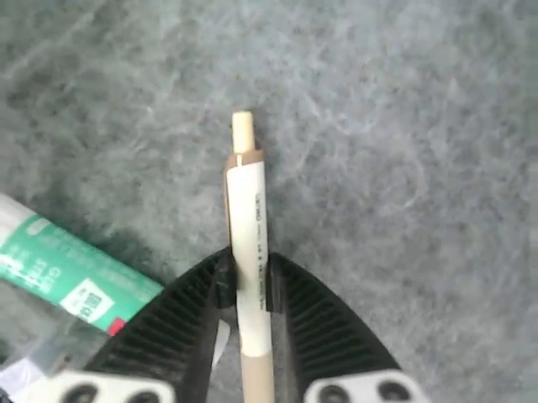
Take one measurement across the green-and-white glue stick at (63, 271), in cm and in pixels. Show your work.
Actual size ≈ 2.2 cm
Opposite edges: (47, 300), (82, 240)
Size in pixels = √((82 − 47)² + (300 − 240)²) = 69 px
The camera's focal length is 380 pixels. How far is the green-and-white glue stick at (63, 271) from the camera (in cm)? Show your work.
Depth = focal length × actual size ÷ size in pixels = 380 × 2.2 ÷ 69 = 12.1 cm
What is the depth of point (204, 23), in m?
0.113
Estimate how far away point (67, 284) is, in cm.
12.5
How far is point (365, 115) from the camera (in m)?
0.122
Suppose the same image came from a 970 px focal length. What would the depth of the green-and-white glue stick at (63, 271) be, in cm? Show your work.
Depth = focal length × actual size ÷ size in pixels = 970 × 2.2 ÷ 69 = 30.9 cm
